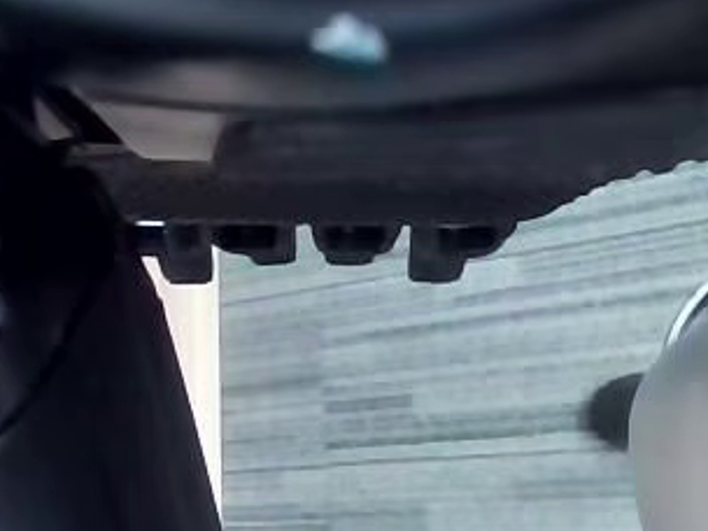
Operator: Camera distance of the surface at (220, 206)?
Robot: 0.080 m.
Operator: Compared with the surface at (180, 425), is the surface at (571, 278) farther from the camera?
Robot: Yes.
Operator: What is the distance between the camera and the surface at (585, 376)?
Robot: 0.605 m.
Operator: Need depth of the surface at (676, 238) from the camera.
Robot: 0.617 m.
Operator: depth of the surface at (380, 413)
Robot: 0.654 m.
